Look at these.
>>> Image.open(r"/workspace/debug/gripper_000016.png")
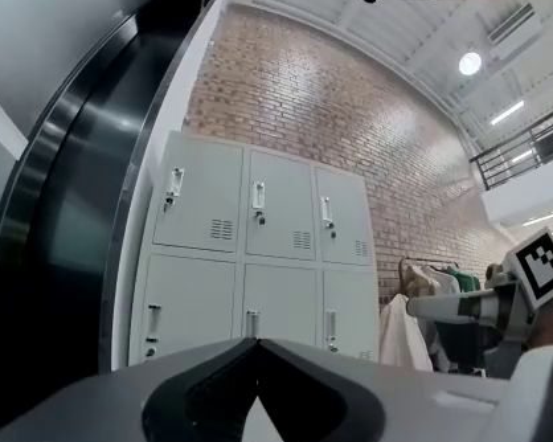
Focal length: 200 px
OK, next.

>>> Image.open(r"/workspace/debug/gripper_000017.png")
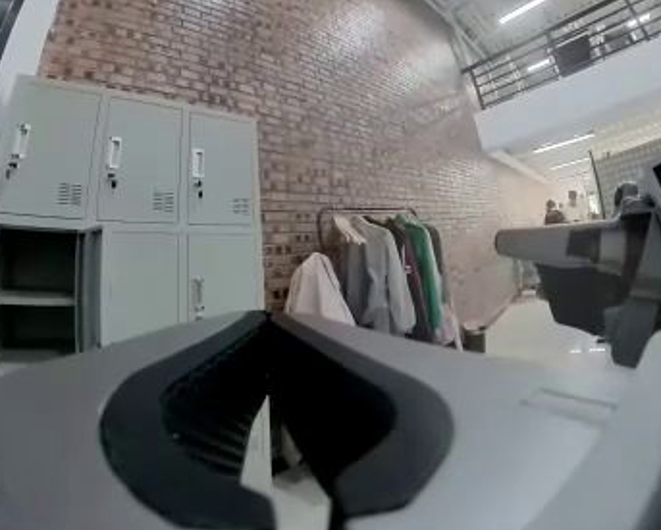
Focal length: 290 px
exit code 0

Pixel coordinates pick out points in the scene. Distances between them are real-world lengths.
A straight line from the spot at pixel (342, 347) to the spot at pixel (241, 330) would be 1.4 in long.
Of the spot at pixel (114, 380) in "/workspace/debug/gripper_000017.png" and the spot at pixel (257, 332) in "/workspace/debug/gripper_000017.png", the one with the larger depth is the spot at pixel (257, 332) in "/workspace/debug/gripper_000017.png".
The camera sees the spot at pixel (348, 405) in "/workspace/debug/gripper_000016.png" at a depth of 1.8 in.
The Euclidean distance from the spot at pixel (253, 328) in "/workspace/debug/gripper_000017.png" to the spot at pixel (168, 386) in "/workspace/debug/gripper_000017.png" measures 1.6 in.
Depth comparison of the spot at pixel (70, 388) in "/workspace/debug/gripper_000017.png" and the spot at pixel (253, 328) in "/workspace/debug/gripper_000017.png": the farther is the spot at pixel (253, 328) in "/workspace/debug/gripper_000017.png".
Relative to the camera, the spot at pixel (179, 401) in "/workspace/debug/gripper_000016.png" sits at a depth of 1.6 in.
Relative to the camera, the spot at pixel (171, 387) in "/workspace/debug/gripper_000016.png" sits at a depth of 1.9 in.
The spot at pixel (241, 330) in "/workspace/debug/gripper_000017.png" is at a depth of 3.9 in.
